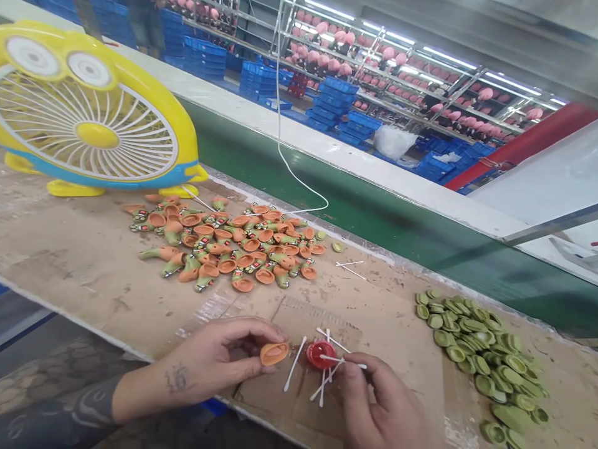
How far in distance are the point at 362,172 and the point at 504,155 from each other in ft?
4.642

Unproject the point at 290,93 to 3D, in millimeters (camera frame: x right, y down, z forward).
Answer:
(-172, -3632, 4132)

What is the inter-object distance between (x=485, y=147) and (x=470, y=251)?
144.08 inches

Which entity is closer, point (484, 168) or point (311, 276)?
point (311, 276)

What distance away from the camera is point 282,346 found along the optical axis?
21.5 centimetres

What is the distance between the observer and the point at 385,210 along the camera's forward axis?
0.674m

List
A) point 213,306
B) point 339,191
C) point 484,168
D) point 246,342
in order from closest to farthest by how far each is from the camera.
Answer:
point 246,342
point 213,306
point 339,191
point 484,168

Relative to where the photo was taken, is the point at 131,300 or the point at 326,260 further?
the point at 326,260

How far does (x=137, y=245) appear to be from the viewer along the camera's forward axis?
31.8 cm

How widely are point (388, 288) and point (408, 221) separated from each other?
0.370m

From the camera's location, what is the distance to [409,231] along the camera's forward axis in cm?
63.2

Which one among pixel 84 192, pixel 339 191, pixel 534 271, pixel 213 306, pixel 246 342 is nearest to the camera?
pixel 246 342

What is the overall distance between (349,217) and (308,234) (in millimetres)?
202

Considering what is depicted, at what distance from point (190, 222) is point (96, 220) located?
14.8cm

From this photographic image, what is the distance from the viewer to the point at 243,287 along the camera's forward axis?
0.312 m

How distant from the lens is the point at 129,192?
15.23 inches

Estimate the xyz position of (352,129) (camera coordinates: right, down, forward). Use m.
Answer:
(0.824, -1.952, 3.060)

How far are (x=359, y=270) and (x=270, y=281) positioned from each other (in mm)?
206

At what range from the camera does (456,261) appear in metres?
0.611

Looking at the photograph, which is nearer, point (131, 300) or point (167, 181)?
point (131, 300)

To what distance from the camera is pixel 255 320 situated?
220 millimetres

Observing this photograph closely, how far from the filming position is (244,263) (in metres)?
0.340

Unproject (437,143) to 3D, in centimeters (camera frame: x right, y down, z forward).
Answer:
(343.8, -266.5, 498.1)
